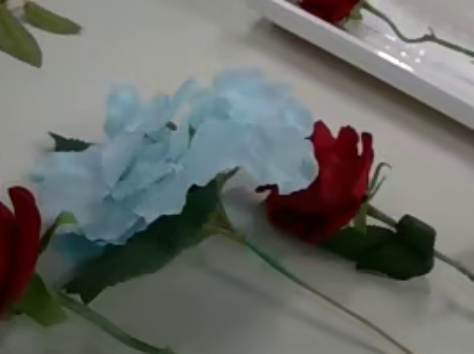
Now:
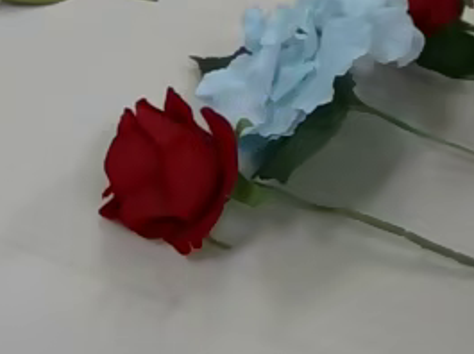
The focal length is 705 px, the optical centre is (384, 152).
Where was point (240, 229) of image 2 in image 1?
[26, 353]
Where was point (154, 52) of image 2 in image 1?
[10, 119]
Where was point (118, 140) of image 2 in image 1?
out of view
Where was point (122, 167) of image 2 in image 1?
out of view
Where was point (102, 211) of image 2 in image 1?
out of view
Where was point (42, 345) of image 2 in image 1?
out of view
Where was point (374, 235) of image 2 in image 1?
out of view
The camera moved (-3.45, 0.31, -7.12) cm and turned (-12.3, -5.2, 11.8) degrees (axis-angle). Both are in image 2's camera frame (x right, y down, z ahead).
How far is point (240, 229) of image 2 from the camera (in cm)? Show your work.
In image 1: (26, 353)
Lens distortion: small
With the camera's turn undone = (26, 353) rotated by (12.3, 5.2, -11.8) degrees = (146, 249)
Shift in x = 146 − 240 = -94 px
Pixels from centre = 146 − 384 = -238 px
Depth = (focal length × move right − pixels from centre × move ahead) ÷ shift = (705 × (-3.45) − (-238) × (-7.12)) ÷ (-94) = (-2432.25 − 1694.56) ÷ (-94) = -4126.81 ÷ (-94) = 43.9 cm
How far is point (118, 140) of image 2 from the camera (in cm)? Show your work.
In image 1: out of view, so can't triangulate
Estimated depth ≈ 37.8 cm
